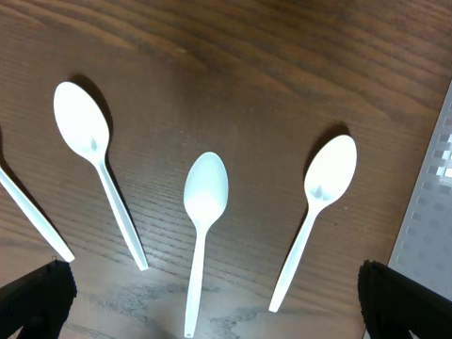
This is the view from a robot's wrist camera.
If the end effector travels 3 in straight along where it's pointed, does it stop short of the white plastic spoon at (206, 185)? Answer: Yes.
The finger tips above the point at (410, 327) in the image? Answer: Yes.
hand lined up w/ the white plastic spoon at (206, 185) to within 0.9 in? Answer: No.
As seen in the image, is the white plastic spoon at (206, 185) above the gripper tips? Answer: Yes.
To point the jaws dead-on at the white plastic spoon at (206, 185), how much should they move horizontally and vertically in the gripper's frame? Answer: Left by 0.2 in, down by 2.1 in.
